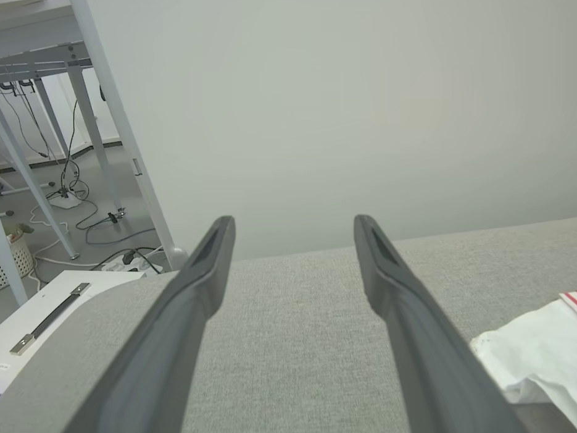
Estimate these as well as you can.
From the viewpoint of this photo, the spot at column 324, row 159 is 56 cm away.
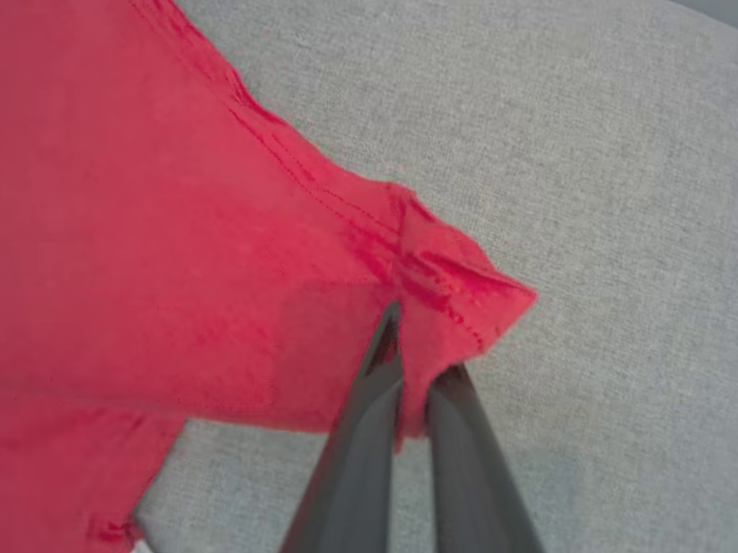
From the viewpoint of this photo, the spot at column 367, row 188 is 17 cm away.
